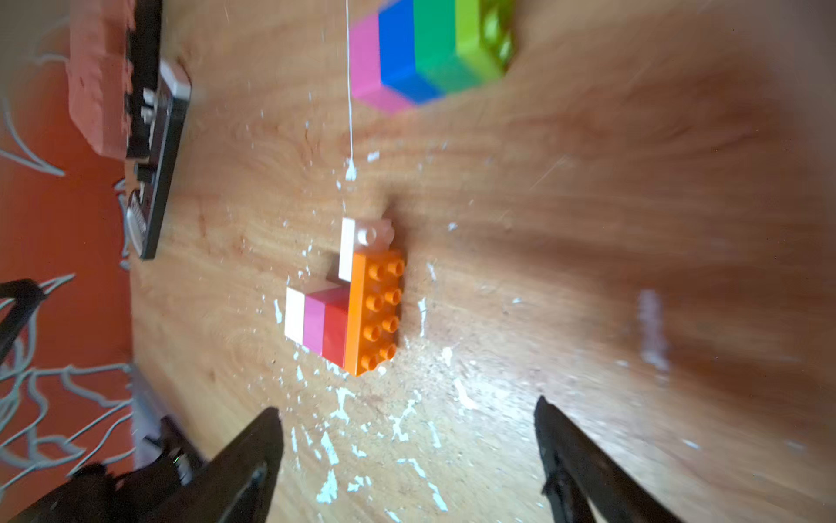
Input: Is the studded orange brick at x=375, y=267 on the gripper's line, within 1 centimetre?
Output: no
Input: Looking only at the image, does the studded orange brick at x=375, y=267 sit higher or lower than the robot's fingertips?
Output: higher
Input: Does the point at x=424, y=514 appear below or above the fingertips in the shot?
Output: below
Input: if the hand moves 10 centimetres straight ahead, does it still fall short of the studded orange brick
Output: no
